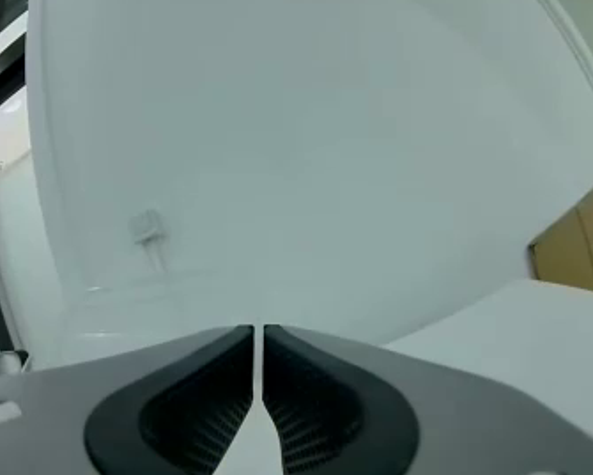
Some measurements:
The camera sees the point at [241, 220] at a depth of 72.9 centimeters.
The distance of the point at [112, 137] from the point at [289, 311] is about 77.5 centimeters.
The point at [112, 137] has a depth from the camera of 69.4 centimeters.
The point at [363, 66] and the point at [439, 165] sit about 38.4 centimeters from each other.
